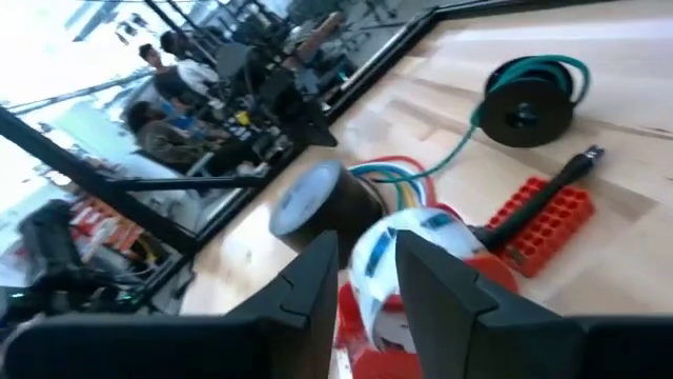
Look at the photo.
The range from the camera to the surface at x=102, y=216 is 368.0 cm.
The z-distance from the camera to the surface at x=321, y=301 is 6.6 cm.
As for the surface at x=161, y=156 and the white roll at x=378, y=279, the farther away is the surface at x=161, y=156.
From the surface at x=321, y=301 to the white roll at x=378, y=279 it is 11.6 cm.
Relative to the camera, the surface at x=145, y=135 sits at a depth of 269.0 cm.
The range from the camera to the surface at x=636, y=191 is 20.6 cm.
